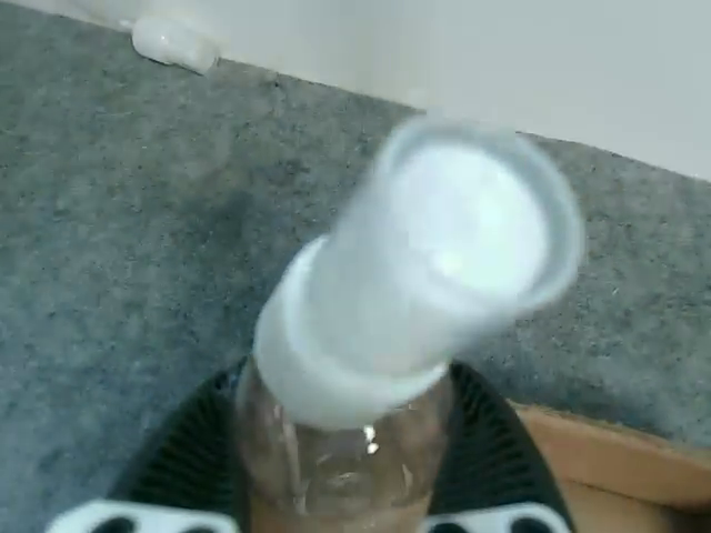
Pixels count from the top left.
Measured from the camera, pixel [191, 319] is 19.8 cm away.
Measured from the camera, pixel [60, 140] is 24.9 cm away.
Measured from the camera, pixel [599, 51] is 20.4 cm away.
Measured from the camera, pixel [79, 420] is 17.9 cm away.
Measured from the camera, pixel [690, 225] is 21.6 cm away.
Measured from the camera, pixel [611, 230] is 21.5 cm away.
